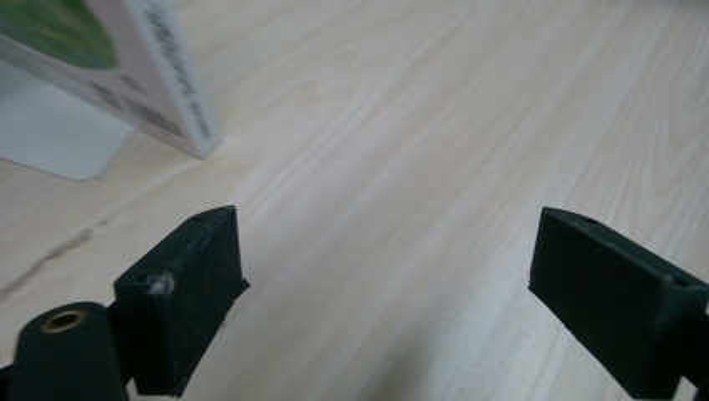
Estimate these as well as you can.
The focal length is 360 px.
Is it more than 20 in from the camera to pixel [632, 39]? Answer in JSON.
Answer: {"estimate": false}
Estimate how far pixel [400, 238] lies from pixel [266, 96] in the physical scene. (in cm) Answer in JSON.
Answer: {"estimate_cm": 11.1}
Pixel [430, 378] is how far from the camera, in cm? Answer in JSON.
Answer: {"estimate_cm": 13.5}
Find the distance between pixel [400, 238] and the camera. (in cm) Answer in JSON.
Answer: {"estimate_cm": 16.5}
